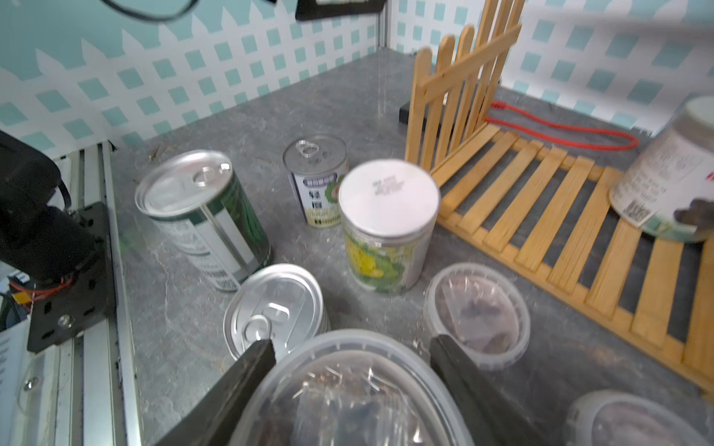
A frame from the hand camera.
When the spot at pixel column 453, row 360 and the spot at pixel column 350, row 117 are compared by distance to the camera, the closer is the spot at pixel column 453, row 360.
The estimated depth of the spot at pixel column 66, row 333 from the camera is 25 centimetres.
The camera is separated from the spot at pixel column 641, row 328 by 20 centimetres.
The Euclidean distance from the spot at pixel column 350, row 117 to the spot at pixel column 453, row 360 measures 47 centimetres.
The camera is separated from the spot at pixel column 264, row 217 by 34 centimetres.
